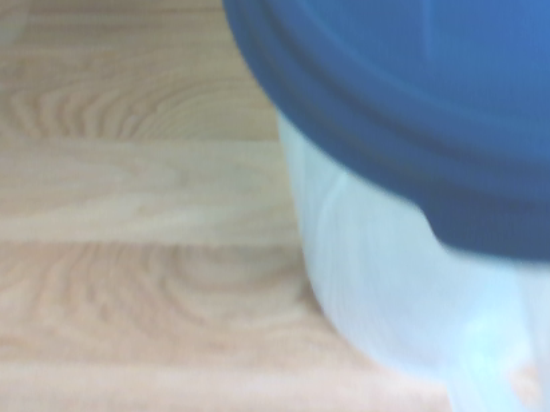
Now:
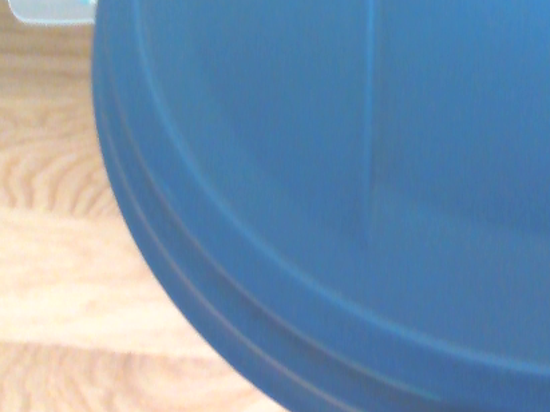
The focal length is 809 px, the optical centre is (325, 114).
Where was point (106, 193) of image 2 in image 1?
[146, 120]
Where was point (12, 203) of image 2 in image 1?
[66, 133]
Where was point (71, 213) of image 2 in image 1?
[118, 138]
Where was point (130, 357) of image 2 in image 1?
[177, 249]
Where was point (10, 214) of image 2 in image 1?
[65, 142]
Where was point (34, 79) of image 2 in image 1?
[76, 33]
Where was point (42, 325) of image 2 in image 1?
[100, 228]
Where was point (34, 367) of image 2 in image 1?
[96, 261]
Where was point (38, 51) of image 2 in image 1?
[77, 10]
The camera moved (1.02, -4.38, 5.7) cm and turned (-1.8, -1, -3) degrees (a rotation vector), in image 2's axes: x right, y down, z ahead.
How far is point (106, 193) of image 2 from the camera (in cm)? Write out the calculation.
Same point in image 1: (146, 120)
Lens distortion: small
Corrected for the turn = (146, 120) rotated by (1.8, 1, 3) degrees = (161, 86)
Parallax in y = 86 − 193 = -107 px
Pixels from centre = 86 − 114 = -28 px
Depth = (focal length × move down − pixels from centre × move ahead) / parallax = (809 × (-4.38) − (-28) × 5.7) / (-107) = (-3543.42 − (-159.6)) / (-107) = -3383.82 / (-107) = 31.6 cm
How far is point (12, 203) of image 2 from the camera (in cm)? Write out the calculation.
Same point in image 1: (66, 133)
Lens distortion: small
Corrected for the turn = (66, 133) rotated by (1.8, 1, 3) degrees = (82, 94)
Parallax in y = 94 − 203 = -109 px
Pixels from centre = 94 − 114 = -20 px
Depth = (focal length × move down − pixels from centre × move ahead) / parallax = (809 × (-4.38) − (-20) × 5.7) / (-109) = (-3543.42 − (-114)) / (-109) = -3429.42 / (-109) = 31.5 cm
